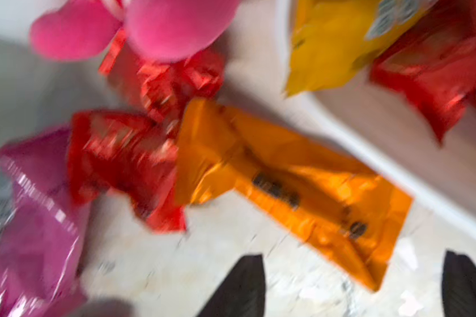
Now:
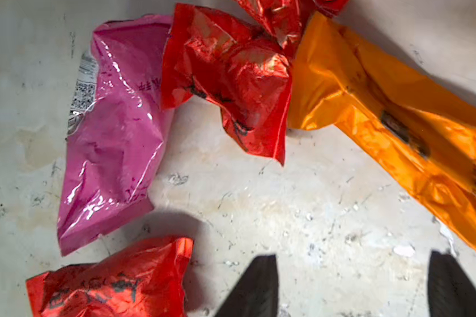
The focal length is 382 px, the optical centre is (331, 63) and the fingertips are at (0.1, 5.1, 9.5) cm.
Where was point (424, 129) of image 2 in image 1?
[296, 182]
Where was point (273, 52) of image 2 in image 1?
[165, 138]
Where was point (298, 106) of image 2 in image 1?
[186, 183]
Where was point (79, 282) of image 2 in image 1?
out of view
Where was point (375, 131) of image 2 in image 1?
[258, 192]
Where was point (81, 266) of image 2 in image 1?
out of view
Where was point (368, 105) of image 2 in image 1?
[243, 172]
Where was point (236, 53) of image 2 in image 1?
[136, 144]
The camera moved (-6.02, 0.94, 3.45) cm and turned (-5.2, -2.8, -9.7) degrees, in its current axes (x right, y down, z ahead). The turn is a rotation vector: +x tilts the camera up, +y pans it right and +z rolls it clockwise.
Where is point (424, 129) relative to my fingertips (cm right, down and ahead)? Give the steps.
Match in image 1: (296, 182)
Lens distortion: small
With the camera's turn undone = (296, 182) rotated by (5.2, 2.8, 9.7) degrees = (299, 139)
Shift in x = 299 - 424 = -125 px
Pixels from centre = 299 - 331 = -32 px
Depth = (focal length * move right - pixels from centre * move ahead) / shift = (382 * (-6.02) - (-32) * 3.45) / (-125) = (-2299.64 - (-110.4)) / (-125) = -2189.24 / (-125) = 17.5 cm
Right of the camera ≈ 4.2 cm
Down from the camera ≈ 2.8 cm
Offset = (right, down, depth) - fingertips = (4.2, 2.8, 17.5) - (0.1, 5.1, 9.5) = (4.1, -2.3, 8.0) cm
Would the fingertips close on that exact spot? no
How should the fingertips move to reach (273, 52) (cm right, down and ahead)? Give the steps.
Match in image 1: (165, 138)
Lens distortion: small
With the camera's turn undone = (165, 138) rotated by (5.2, 2.8, 9.7) degrees = (181, 75)
Shift in x = 181 - 273 = -92 px
Pixels from centre = 181 - 331 = -150 px
Depth = (focal length * move right - pixels from centre * move ahead) / shift = (382 * (-6.02) - (-150) * 3.45) / (-92) = (-2299.64 - (-517.5)) / (-92) = -1782.14 / (-92) = 19.4 cm
Right of the camera = (x - centre x) * depth / focal length = (273 - 331) * 19.4 / 382 = -2.9 cm
Down from the camera = (y - centre y) * depth / focal length = (52 - 63) * 19.4 / 382 = -0.6 cm
Offset = (right, down, depth) - fingertips = (-2.9, -0.6, 19.4) - (0.1, 5.1, 9.5) = (-3.0, -5.7, 9.9) cm
Would the fingertips close on that exact spot? no
